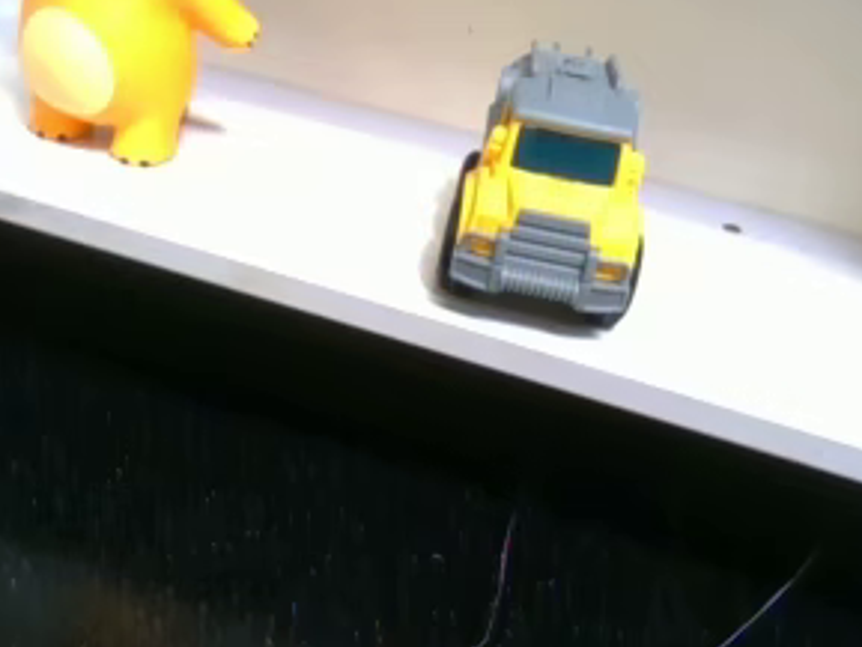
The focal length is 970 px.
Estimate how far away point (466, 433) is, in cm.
42.4
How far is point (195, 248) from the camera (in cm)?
32.7
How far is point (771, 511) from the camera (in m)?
0.409
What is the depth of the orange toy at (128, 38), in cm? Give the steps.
Real span: about 8.5 cm
Opposite edges: (22, 38), (255, 38)
Span in pixels = 255 - 22 = 233 px
Distance = focal length * real span / span in pixels = 970 * 8.5 / 233 = 35.4 cm
